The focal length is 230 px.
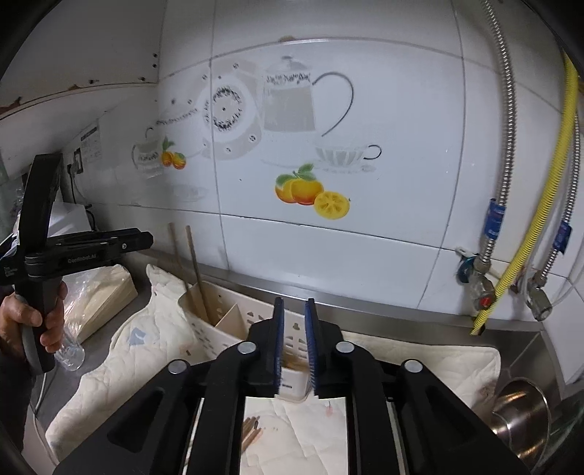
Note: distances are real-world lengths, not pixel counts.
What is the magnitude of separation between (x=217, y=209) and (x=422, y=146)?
305 mm

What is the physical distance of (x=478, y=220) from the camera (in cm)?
21.1

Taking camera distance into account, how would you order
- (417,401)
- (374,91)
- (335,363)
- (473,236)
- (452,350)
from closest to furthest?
(417,401)
(335,363)
(374,91)
(473,236)
(452,350)

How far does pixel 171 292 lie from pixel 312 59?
477 mm

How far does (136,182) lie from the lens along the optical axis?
384 mm

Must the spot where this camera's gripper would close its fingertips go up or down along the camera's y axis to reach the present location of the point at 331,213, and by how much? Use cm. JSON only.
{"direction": "up", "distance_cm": 8.1}

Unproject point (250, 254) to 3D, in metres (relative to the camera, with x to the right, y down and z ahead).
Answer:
(-0.067, 0.011, 0.364)

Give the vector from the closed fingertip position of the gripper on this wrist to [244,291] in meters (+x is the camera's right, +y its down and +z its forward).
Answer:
(-0.080, 0.035, 0.240)

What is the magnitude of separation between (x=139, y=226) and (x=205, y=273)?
23.7 centimetres

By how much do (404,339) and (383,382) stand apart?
303mm

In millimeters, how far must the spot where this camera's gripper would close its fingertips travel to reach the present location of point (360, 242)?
188

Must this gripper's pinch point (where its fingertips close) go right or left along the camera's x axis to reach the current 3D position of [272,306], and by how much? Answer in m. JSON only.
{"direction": "left", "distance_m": 0.026}

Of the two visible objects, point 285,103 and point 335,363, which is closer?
point 335,363

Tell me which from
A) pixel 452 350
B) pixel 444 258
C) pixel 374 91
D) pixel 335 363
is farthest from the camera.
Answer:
pixel 452 350

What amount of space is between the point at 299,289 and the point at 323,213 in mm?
135

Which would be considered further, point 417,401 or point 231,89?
point 231,89

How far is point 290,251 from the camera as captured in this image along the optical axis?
33.4 centimetres

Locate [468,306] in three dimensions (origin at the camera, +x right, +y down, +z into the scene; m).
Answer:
(0.283, 0.093, 0.267)

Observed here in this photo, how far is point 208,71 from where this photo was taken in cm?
23.1

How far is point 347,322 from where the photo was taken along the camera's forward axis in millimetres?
327

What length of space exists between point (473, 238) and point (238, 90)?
0.367 metres

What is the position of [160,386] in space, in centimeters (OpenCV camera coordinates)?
(-4.1, 4.4, 5.2)

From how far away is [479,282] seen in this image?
0.635 ft

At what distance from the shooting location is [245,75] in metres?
0.224

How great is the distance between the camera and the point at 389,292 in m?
0.308

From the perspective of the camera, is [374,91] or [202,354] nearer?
[374,91]

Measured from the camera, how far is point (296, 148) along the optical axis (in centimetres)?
25.7
